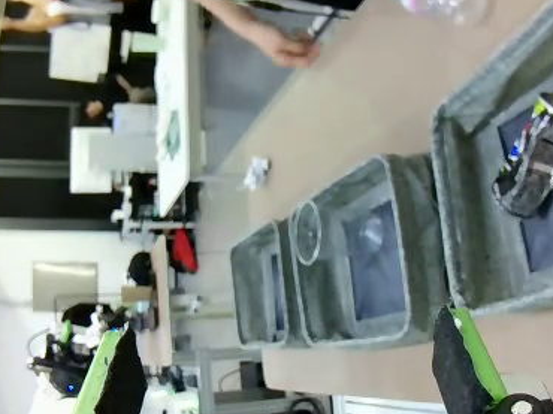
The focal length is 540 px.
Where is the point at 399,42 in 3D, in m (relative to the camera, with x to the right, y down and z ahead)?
(0.172, -0.228, 0.729)

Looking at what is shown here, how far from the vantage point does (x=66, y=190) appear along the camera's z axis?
6388 millimetres

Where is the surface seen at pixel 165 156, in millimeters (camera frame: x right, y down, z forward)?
(-492, -223, 2392)

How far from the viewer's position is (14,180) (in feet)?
20.23

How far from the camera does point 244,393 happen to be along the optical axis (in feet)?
8.63

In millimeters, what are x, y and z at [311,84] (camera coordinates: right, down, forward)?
(65, -226, 1000)

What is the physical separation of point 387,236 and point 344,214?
11.3cm

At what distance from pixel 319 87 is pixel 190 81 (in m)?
1.29

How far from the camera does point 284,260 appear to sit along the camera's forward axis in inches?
35.85

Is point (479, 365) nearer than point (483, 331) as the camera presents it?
Yes

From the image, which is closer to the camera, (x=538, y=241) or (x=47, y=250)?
(x=538, y=241)

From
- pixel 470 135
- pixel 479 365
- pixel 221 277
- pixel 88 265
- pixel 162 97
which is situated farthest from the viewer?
pixel 88 265

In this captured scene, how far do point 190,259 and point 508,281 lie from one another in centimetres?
475.7

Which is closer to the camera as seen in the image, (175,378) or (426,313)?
(426,313)

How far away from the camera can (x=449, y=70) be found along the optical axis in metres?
0.63

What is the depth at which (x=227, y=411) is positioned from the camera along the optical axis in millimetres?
2259

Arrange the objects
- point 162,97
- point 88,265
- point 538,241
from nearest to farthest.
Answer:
1. point 538,241
2. point 162,97
3. point 88,265

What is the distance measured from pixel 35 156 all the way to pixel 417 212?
654.3 cm

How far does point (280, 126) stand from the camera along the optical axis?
1.14 metres

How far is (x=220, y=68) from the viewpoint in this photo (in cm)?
478.4

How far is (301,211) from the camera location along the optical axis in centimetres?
86.2

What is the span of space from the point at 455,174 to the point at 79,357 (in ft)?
2.57

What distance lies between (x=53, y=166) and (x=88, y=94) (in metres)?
1.10
